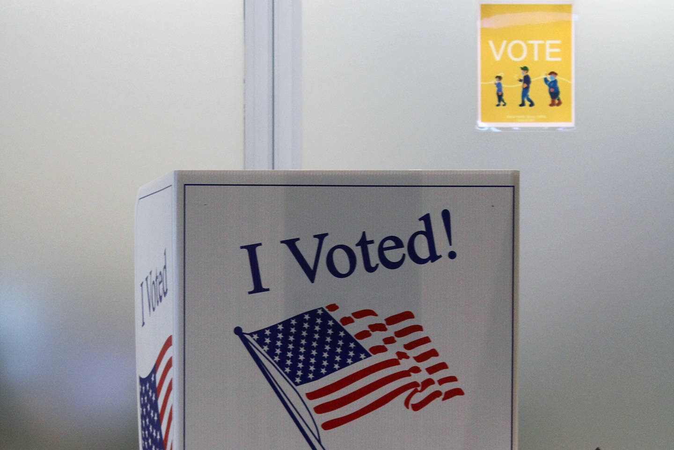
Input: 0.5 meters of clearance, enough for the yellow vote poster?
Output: yes
